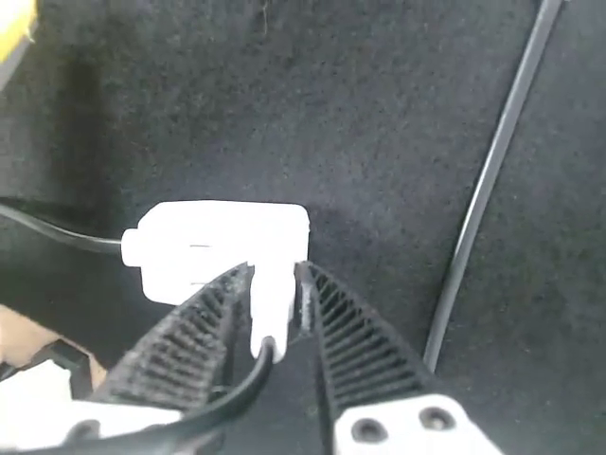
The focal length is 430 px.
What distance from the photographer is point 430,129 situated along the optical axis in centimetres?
12.3

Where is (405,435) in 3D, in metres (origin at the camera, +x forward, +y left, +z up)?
(0.073, -0.018, -0.036)

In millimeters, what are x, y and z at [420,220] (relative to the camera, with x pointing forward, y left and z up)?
(132, -38, 0)

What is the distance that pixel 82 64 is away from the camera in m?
0.13

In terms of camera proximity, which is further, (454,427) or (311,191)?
(311,191)

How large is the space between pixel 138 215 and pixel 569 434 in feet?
0.55

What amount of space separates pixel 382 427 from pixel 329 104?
85mm

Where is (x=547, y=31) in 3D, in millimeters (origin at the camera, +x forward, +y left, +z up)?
(112, -65, 49)

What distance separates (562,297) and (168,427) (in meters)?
0.12

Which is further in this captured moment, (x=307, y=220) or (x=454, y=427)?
(x=307, y=220)

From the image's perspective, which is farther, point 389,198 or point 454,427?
point 389,198

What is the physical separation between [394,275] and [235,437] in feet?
0.30

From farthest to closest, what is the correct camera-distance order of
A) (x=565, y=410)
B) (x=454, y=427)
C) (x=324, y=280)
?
1. (x=565, y=410)
2. (x=324, y=280)
3. (x=454, y=427)

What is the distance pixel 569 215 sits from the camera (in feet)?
0.42

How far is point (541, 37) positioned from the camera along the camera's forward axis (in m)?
0.11

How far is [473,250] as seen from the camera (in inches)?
5.24

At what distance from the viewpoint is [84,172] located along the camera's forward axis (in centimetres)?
13.8

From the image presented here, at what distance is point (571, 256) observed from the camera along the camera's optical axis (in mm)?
131

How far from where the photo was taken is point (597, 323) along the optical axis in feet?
0.45

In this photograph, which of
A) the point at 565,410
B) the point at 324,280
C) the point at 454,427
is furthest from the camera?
the point at 565,410

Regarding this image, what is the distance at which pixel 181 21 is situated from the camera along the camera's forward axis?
0.394 ft

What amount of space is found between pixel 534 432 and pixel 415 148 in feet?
0.36

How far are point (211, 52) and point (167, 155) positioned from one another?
0.112 ft
